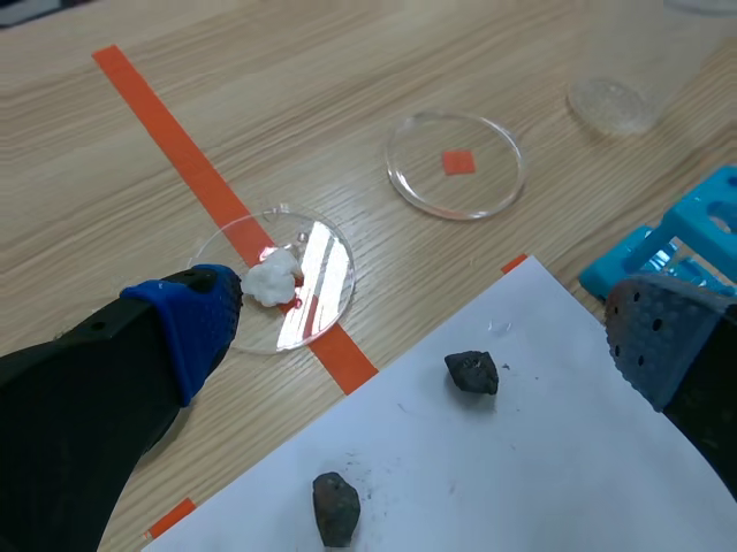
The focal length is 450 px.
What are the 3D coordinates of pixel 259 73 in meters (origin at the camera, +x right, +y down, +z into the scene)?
(-0.084, -0.157, 0.333)

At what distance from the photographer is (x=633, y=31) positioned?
26.9cm

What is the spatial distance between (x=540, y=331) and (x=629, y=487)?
82 mm

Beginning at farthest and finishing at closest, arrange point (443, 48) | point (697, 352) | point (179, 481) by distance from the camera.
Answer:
point (443, 48), point (179, 481), point (697, 352)

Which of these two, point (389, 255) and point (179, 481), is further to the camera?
point (389, 255)

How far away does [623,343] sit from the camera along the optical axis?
101 millimetres

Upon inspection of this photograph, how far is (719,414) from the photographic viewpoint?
0.075 metres

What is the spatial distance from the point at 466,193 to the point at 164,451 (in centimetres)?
22.0

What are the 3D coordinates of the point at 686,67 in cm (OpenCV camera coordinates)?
(19.3, -13.4, 27.5)

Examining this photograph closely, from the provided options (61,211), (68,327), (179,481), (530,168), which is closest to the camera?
(179,481)

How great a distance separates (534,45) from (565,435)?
0.312m

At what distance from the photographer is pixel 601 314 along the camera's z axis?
0.823 ft

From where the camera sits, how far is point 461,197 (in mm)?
285

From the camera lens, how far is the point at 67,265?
0.248 metres

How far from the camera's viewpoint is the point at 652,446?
217 mm

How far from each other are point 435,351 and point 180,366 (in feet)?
0.528

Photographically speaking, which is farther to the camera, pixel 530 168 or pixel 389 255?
pixel 530 168

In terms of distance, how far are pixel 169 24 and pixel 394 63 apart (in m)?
0.181

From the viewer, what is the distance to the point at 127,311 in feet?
0.268

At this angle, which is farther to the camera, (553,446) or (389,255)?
(389,255)

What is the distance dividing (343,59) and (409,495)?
30.7cm

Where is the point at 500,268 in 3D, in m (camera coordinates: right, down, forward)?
(0.074, -0.009, 0.263)

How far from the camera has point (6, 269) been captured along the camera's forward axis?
0.803ft
